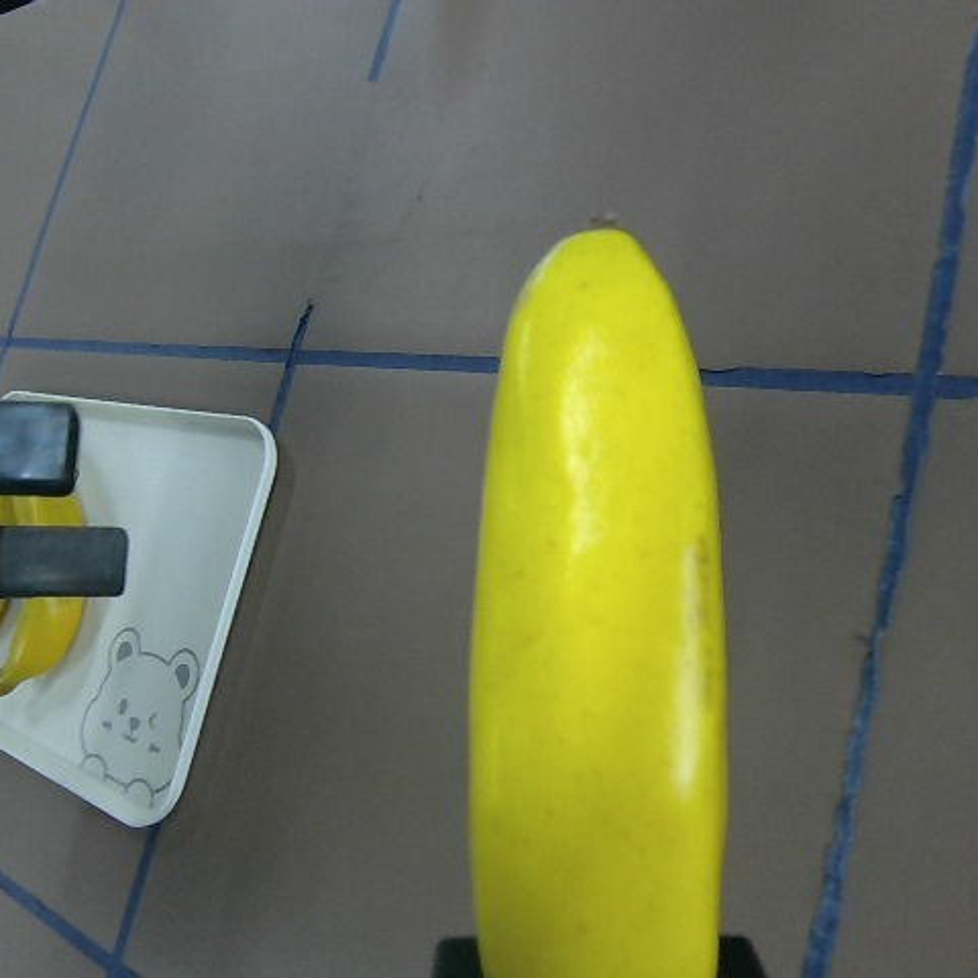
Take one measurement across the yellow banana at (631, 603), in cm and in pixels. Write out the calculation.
Physical size ≈ 3.5 cm
Opposite edges: (475, 603), (722, 603)
Size in pixels = 722 − 475 = 247 px
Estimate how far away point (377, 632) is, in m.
0.528
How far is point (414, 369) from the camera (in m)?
0.566
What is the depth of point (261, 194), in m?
0.705
